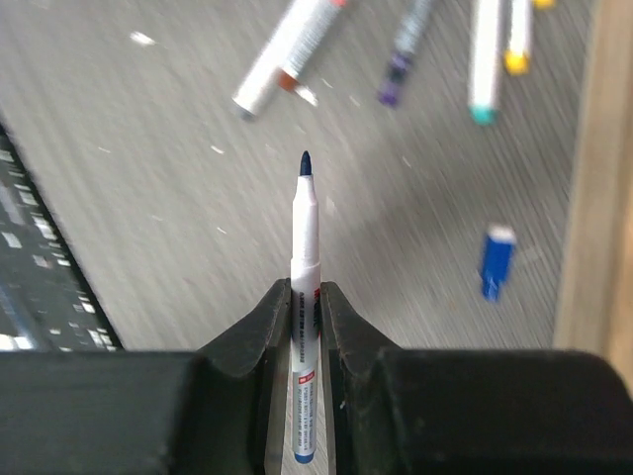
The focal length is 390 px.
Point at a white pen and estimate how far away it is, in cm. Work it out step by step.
Position in the image: (487, 113)
Opposite edges: (471, 61), (499, 62)
Apparent span = sqrt((499 - 471)^2 + (62 - 61)^2) = 28 px
Real span: about 1.4 cm
Distance from the camera = focal length * real span / apparent span = 390 * 1.4 / 28 = 19.5 cm
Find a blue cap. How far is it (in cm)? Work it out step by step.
Position in the image: (499, 237)
Opposite edges: (489, 299), (503, 227)
Apparent span = sqrt((503 - 489)^2 + (299 - 227)^2) = 73 px
Real span: about 4.1 cm
Distance from the camera = focal length * real span / apparent span = 390 * 4.1 / 73 = 21.9 cm
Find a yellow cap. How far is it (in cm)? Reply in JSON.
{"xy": [517, 63], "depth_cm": 19.1}
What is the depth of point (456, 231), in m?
0.221
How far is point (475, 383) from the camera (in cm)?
3.3
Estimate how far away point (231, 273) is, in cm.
25.0
